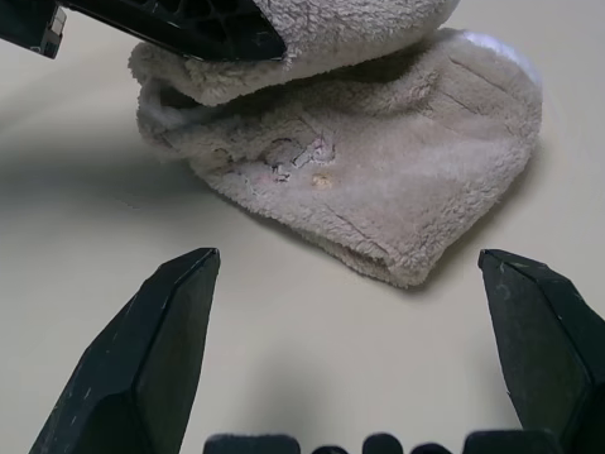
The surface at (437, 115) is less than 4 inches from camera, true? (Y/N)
N
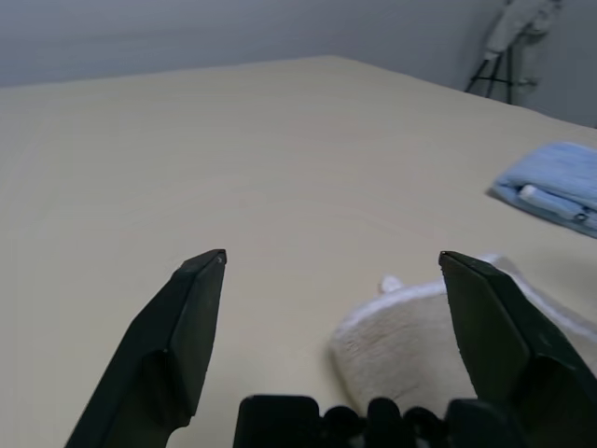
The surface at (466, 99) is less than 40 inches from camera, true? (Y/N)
Y
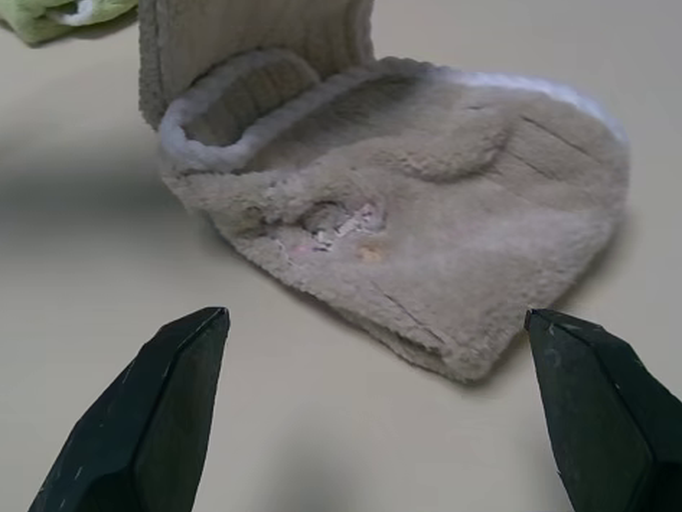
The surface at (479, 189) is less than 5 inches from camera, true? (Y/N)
N
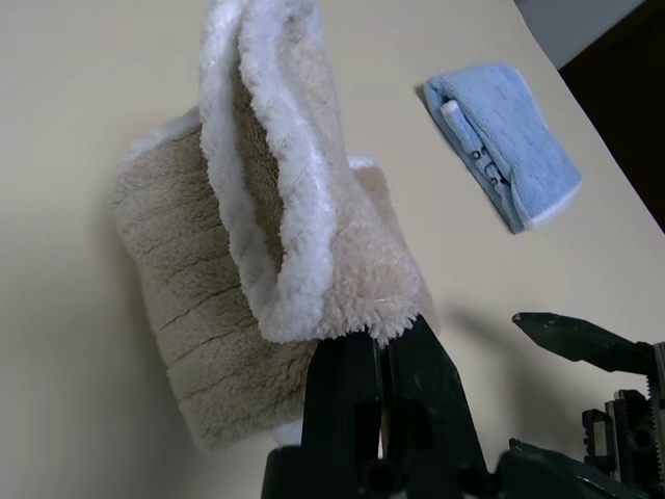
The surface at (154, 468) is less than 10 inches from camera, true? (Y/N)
Y
